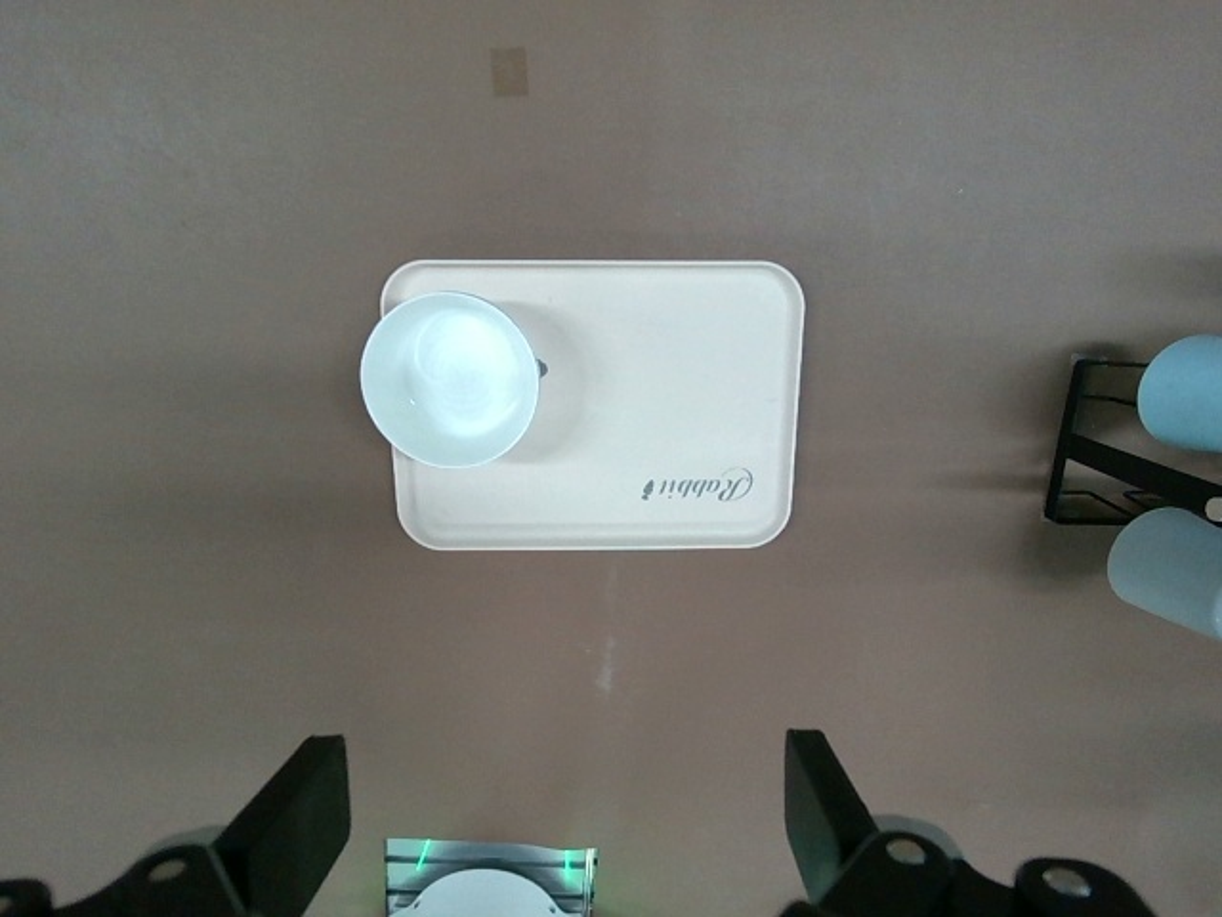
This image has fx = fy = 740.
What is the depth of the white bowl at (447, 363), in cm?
50.0
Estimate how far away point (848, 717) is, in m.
0.646
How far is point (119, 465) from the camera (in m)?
0.566
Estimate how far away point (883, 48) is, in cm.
50.0
